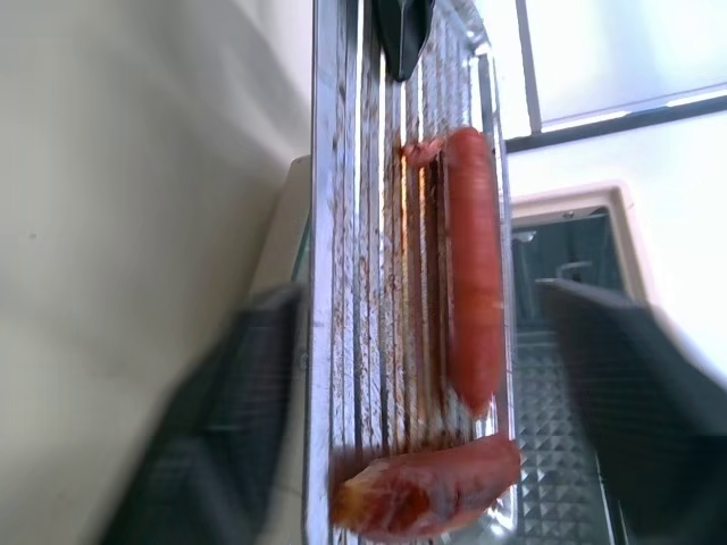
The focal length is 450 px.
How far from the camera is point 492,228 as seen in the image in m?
0.170

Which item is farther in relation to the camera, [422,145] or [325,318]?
[422,145]

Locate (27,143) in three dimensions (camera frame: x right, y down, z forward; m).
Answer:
(-0.101, -0.039, 0.135)

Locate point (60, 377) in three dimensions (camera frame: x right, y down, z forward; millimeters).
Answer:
(-90, 32, 135)

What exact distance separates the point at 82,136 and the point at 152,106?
0.137 feet

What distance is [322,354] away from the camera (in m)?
0.104

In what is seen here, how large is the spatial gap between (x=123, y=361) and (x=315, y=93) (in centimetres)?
11.3

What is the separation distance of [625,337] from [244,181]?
8.26 inches

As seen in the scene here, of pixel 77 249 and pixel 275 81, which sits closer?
pixel 77 249

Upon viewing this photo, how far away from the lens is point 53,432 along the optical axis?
0.429 ft

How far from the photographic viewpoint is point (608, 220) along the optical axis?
12.29 inches

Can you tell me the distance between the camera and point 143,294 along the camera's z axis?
0.553 ft

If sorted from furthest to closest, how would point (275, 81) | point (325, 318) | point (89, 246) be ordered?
point (275, 81)
point (89, 246)
point (325, 318)

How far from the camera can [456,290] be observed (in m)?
0.169

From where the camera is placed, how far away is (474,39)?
0.235 m

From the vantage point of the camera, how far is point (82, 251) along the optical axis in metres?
0.147

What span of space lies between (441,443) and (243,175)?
0.551 ft
